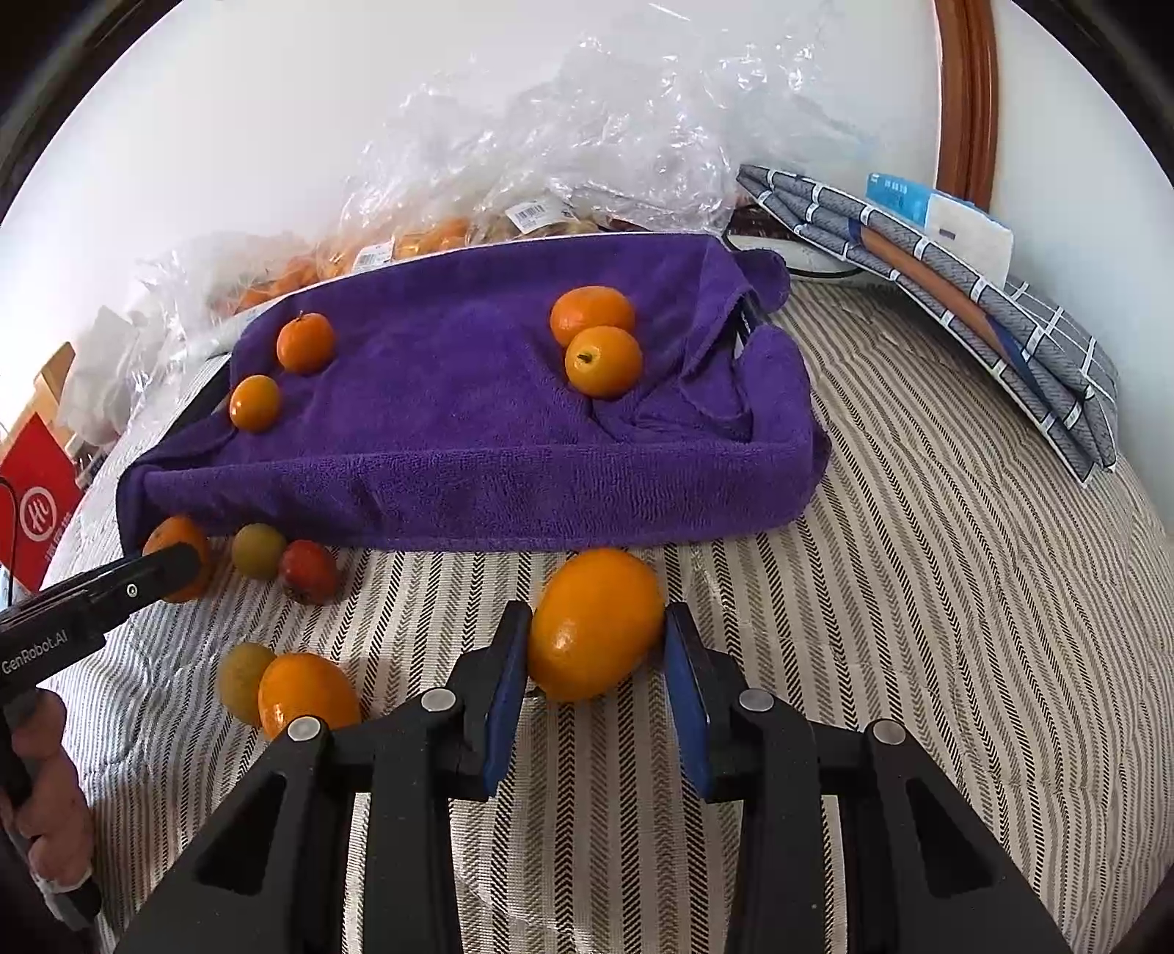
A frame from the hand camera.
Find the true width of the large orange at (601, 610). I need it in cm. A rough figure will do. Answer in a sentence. The real width of the large orange at (601, 610) is roughly 4 centimeters.
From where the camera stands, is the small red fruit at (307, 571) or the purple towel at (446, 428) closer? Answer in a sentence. In this photo, of the small red fruit at (307, 571) and the purple towel at (446, 428), the one closer to the camera is the small red fruit.
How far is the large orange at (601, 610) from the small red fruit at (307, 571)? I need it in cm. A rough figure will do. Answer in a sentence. The real-world distance between the large orange at (601, 610) and the small red fruit at (307, 571) is approximately 10 centimeters.
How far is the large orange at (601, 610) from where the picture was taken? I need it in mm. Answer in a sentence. The camera is separated from the large orange at (601, 610) by 103 millimeters.
